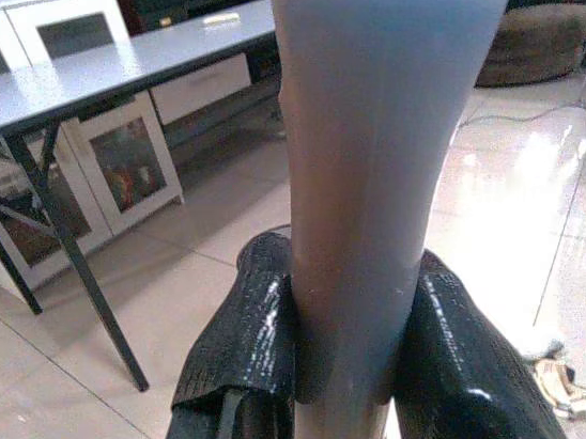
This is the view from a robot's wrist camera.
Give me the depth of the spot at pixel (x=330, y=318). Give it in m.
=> 0.065
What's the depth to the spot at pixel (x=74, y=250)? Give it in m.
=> 0.803
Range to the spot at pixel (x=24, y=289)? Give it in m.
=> 1.271
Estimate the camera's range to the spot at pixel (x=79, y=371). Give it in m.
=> 1.078
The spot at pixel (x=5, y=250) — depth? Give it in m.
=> 1.275
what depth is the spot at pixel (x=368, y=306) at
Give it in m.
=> 0.062
